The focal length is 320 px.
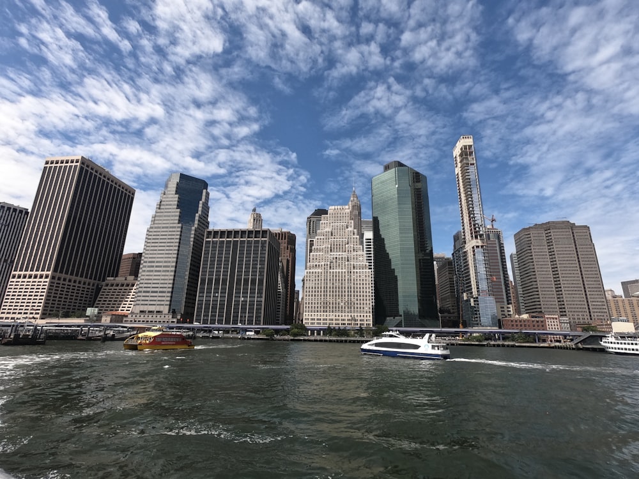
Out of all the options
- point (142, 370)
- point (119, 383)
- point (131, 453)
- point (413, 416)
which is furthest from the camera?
point (142, 370)

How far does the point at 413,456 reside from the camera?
19.5 meters

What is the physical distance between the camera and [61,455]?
18047 millimetres

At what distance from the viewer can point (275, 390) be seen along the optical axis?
3750cm

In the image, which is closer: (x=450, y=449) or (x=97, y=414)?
(x=450, y=449)

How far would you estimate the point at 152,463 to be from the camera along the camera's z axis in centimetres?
1736

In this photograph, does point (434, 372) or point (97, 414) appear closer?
point (97, 414)

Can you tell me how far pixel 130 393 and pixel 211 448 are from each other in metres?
19.9

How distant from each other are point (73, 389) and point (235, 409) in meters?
20.9

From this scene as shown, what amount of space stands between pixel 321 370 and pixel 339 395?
844 inches

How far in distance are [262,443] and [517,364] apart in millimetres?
76925

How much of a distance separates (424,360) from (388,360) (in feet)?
30.6

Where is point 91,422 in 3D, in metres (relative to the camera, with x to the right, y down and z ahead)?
(-17.33, 13.92, 24.11)

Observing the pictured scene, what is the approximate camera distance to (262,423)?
25.1m

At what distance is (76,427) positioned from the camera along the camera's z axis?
22.8 m

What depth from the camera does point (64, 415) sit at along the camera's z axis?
25500 millimetres

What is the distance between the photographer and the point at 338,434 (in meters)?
22.9

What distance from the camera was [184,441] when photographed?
20609 millimetres

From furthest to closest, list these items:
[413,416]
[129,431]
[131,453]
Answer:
[413,416] > [129,431] > [131,453]

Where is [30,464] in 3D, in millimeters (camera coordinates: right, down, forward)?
(-15249, 11879, 16719)

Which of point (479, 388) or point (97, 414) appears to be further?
point (479, 388)

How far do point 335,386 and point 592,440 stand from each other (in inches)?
1017

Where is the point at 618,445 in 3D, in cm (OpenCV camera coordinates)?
(2126, 1467, 2256)
